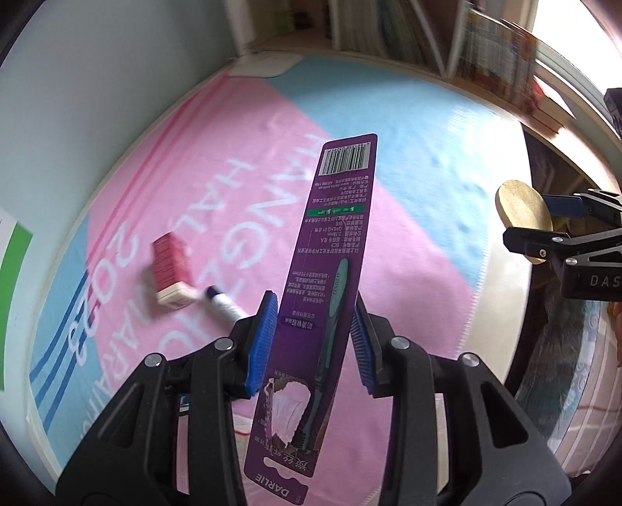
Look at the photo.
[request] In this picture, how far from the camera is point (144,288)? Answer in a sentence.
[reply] The camera sees point (144,288) at a depth of 22.1 centimeters.
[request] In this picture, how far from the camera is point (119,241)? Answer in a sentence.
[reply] The camera sees point (119,241) at a depth of 25.4 centimeters.
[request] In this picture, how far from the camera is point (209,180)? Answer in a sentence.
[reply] The camera sees point (209,180) at a depth of 27.4 centimeters.
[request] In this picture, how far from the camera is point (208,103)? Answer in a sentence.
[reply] The camera sees point (208,103) at a depth of 36.7 centimeters.
